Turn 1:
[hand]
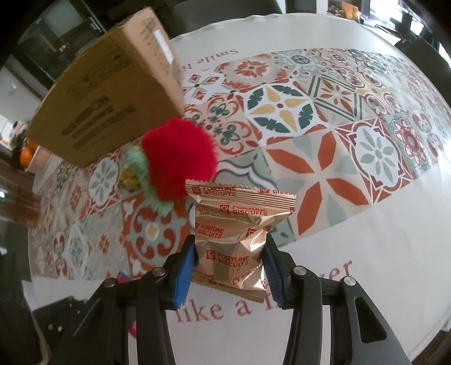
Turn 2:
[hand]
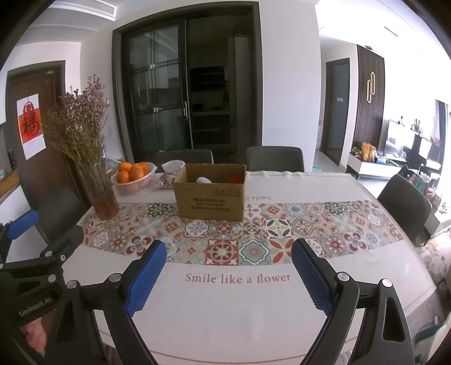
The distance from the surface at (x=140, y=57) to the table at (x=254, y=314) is 222.2 cm.
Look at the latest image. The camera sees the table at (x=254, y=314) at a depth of 32.4 cm.
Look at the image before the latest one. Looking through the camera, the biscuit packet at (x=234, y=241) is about 9.4 cm away.
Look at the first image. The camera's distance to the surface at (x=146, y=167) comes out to 12.6 cm.
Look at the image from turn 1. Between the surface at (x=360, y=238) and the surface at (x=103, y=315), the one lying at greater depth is the surface at (x=360, y=238).
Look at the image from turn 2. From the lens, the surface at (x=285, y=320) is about 30.0 cm away.
